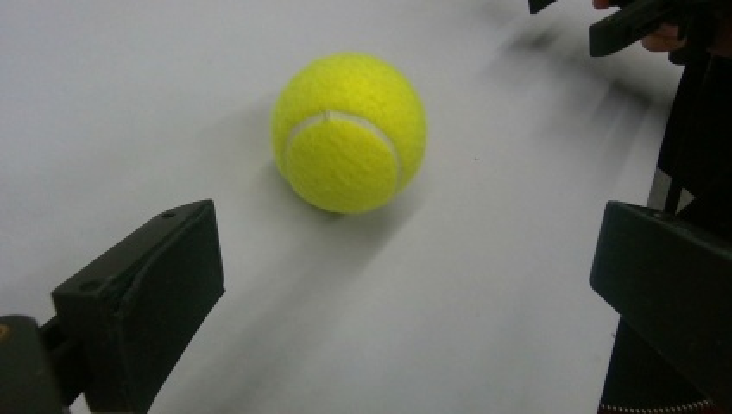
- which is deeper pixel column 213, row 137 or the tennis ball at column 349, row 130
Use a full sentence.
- Out of pixel column 213, row 137 and the tennis ball at column 349, row 130, the one further from the camera is pixel column 213, row 137.
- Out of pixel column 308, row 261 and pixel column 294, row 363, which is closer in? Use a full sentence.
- Between pixel column 308, row 261 and pixel column 294, row 363, the lens is nearest to pixel column 294, row 363.
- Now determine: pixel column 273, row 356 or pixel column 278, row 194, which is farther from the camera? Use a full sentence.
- From the camera's viewpoint, the farther of pixel column 273, row 356 and pixel column 278, row 194 is pixel column 278, row 194.
